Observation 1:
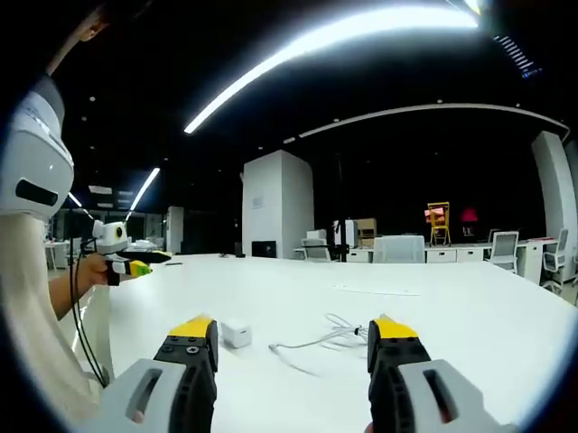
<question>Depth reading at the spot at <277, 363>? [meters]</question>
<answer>0.202</answer>
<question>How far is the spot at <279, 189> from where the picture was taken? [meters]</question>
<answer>3.109</answer>
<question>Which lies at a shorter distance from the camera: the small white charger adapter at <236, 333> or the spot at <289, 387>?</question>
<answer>spot at <289, 387></answer>
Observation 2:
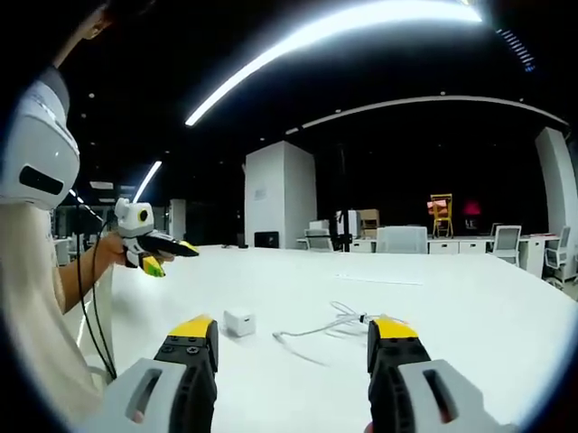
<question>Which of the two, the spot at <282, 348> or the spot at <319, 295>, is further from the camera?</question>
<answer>spot at <319, 295></answer>
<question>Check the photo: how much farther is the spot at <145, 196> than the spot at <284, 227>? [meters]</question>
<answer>1.204</answer>
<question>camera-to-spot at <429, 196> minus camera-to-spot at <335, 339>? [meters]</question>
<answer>2.758</answer>
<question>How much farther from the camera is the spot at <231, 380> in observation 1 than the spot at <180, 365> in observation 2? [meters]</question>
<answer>0.102</answer>
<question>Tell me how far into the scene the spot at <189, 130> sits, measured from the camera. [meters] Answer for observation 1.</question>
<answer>2.231</answer>
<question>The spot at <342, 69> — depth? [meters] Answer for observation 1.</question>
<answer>1.500</answer>
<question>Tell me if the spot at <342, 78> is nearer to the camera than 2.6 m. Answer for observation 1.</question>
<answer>yep</answer>
